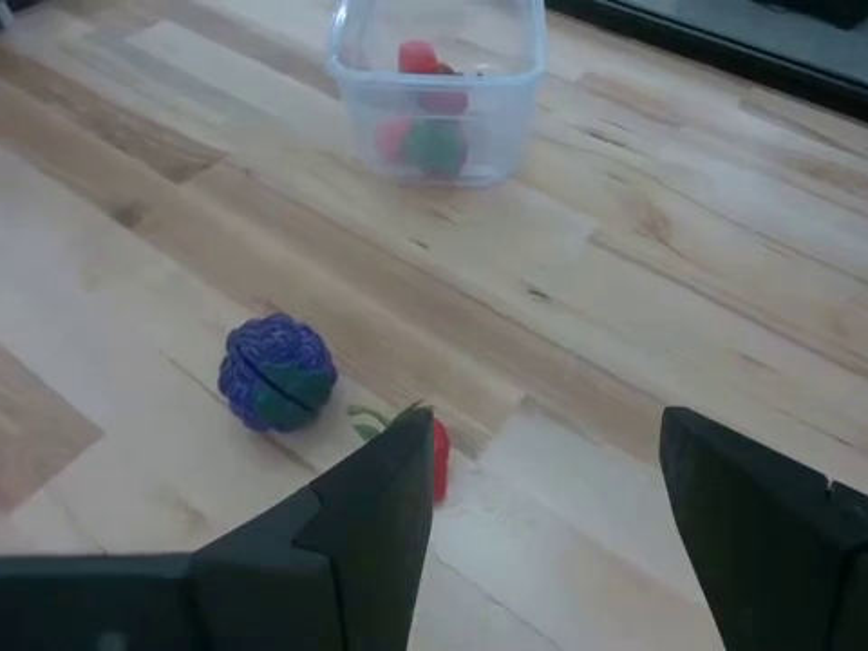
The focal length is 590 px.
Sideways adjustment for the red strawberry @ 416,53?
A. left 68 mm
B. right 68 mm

A

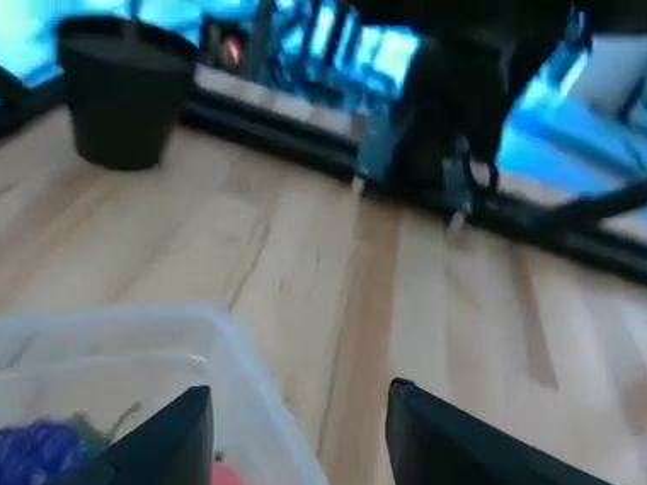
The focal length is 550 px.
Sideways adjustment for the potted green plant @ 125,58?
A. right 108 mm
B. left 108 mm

B

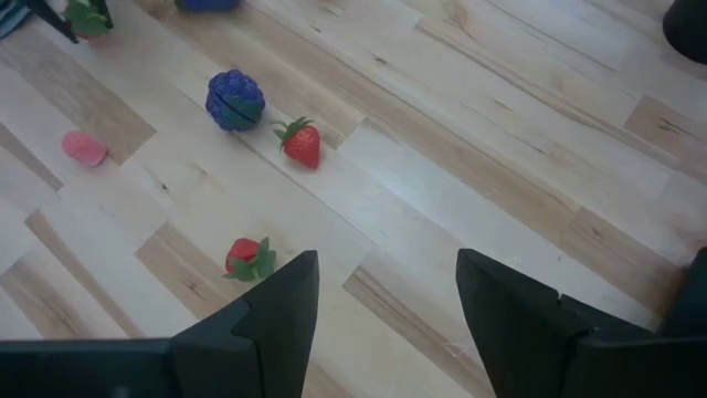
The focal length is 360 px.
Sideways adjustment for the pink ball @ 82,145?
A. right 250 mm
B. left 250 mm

B

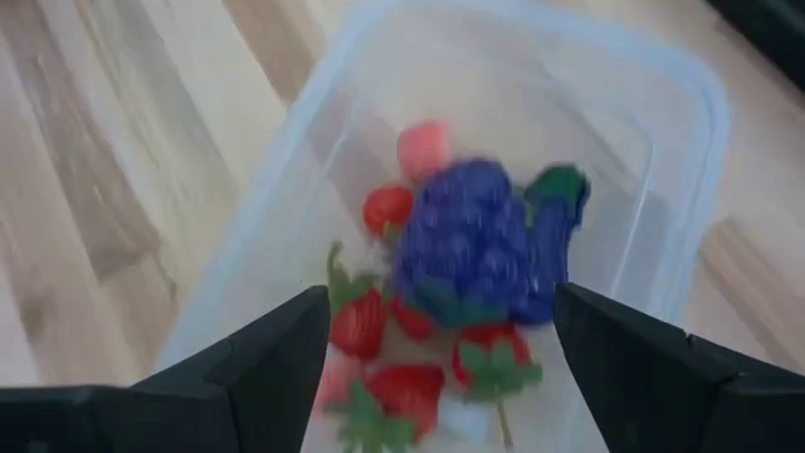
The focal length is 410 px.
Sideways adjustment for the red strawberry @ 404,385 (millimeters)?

Left 10 mm.

